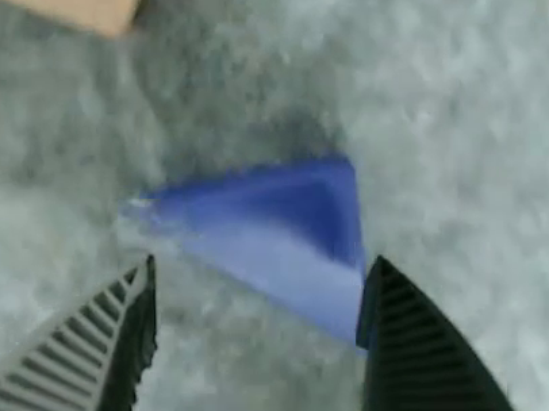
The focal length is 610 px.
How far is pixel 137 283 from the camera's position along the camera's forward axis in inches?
4.50

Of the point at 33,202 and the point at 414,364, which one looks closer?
the point at 414,364

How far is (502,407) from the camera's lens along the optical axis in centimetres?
8.9

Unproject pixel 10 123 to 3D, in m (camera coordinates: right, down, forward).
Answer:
(-0.057, -0.018, 0.128)

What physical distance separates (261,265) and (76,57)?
0.063 m

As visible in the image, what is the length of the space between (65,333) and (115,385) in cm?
1.2

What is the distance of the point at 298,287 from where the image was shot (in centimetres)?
15.0

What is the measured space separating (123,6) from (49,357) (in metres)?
0.060

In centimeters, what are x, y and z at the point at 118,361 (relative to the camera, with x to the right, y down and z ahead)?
(-2.5, 2.5, 9.8)

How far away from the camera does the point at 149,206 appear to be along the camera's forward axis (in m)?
0.141

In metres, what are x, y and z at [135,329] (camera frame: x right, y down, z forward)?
(-0.024, 0.022, 0.106)

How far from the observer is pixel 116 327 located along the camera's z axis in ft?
0.333

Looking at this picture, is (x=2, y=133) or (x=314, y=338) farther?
(x=314, y=338)

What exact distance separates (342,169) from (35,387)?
77 millimetres

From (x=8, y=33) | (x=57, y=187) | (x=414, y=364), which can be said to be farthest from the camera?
(x=57, y=187)

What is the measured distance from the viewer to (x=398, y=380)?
0.093m

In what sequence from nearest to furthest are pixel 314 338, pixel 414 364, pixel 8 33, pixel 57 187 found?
pixel 414 364, pixel 8 33, pixel 57 187, pixel 314 338

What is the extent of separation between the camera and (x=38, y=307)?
0.156 meters

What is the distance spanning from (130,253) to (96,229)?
1.0 centimetres

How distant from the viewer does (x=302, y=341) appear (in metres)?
0.171

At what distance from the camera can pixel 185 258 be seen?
0.489 feet

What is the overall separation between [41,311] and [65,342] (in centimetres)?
6.7

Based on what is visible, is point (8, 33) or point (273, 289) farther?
point (273, 289)
